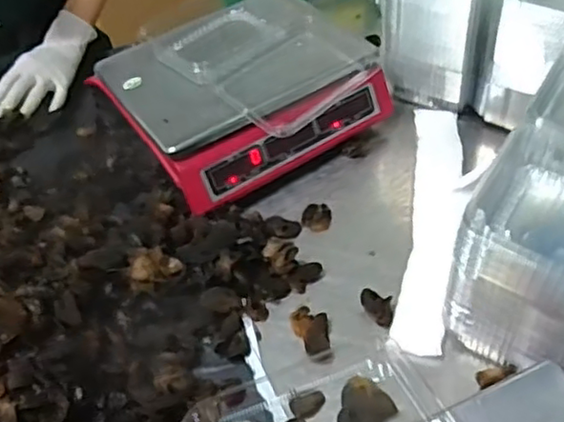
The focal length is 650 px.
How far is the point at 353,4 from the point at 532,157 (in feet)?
2.04

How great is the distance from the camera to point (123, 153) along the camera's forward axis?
2.815ft

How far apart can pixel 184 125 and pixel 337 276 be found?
24.0cm

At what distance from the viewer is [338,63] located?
79.5cm

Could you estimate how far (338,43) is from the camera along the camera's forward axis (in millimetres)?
817

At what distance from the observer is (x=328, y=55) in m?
0.81

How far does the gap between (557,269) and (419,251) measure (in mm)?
219

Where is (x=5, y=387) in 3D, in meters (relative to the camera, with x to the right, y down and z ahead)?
(-0.240, 0.153, 0.579)

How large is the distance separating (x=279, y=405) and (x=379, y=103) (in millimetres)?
411

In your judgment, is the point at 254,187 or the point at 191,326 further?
the point at 254,187

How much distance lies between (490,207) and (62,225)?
1.568ft

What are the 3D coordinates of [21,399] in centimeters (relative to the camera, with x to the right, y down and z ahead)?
(-22.5, 16.3, 57.5)

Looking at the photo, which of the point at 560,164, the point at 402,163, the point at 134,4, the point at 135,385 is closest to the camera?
the point at 560,164

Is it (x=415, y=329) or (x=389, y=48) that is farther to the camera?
(x=389, y=48)

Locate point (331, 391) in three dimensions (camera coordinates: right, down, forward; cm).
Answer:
(4.6, 16.7, 61.2)

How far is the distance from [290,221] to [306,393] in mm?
211

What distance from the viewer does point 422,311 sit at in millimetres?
655

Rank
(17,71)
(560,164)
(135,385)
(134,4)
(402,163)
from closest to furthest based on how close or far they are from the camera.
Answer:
1. (560,164)
2. (135,385)
3. (402,163)
4. (17,71)
5. (134,4)

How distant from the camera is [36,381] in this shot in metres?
0.59

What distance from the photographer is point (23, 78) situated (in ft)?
2.99

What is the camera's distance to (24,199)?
80.5 centimetres

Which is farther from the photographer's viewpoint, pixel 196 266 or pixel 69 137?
pixel 69 137

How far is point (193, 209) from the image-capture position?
0.75 meters
